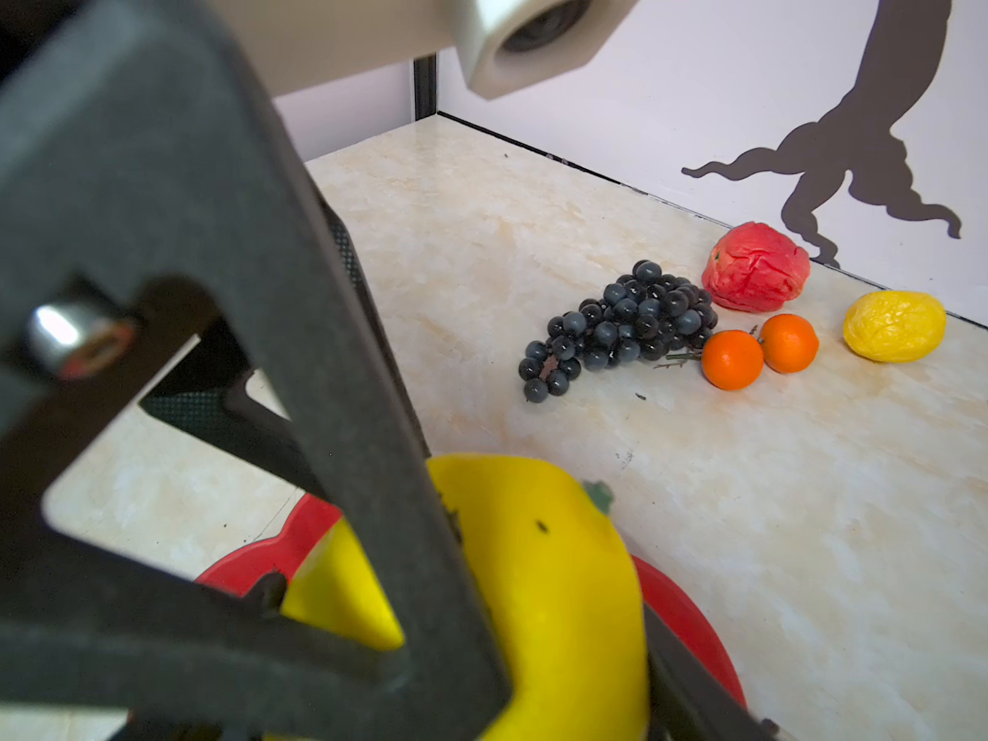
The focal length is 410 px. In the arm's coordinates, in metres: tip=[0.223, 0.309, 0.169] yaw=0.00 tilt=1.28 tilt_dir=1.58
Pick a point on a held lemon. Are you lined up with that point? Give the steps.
Held lemon: at (560, 577)
Going straight down, the gripper lands at: (441, 593)
Offset right in the picture ≈ 0.018 m
Offset up in the picture ≈ -0.011 m, after correcting for the viewing angle (in raw pixels, the point is above the landing spot)
Picture right, in the arm's axes = (cos(yaw), sin(yaw)) = (cos(0.00), sin(0.00)) = (1.000, 0.000)
Picture up, in the arm's axes = (-sin(yaw), cos(yaw)) = (0.000, 1.000)
Move = offset right × picture right + offset up × picture up = 0.018 × (1.000, 0.000) + (-0.011) × (0.000, 1.000) = (0.018, -0.011) m
Target = tip + move = (0.223, 0.309) + (0.018, -0.011) = (0.241, 0.298) m
Distance to move = √(0.018² + (-0.011)²) = 0.021 m
Lined up (within 0.02 m)? 0.021 ≥ 0.02, so no
